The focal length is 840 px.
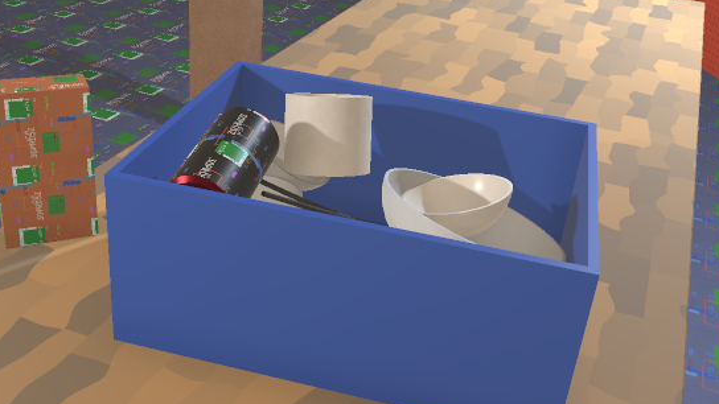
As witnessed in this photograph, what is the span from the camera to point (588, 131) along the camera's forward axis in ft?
2.822

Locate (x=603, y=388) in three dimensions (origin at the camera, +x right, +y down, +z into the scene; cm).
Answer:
(22.4, 17.1, 77.2)

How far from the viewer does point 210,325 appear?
0.737 metres

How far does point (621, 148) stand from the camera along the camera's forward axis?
125.1cm

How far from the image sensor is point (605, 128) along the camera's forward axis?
1.312 meters

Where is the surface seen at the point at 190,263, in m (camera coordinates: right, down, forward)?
(-0.142, 0.052, 0.710)

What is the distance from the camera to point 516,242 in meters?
0.833

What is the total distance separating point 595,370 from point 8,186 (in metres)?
0.603

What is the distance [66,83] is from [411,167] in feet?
1.228

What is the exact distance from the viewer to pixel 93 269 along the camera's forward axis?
863mm

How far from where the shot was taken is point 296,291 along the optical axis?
2.288ft

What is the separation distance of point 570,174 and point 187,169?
16.63 inches

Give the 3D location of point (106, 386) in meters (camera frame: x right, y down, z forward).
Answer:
(-0.214, 0.156, 0.719)

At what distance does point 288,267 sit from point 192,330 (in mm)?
121

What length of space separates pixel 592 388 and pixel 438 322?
19.1cm

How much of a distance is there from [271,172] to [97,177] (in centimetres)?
29.0

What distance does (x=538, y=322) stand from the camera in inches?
25.80

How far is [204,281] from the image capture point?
28.20 inches
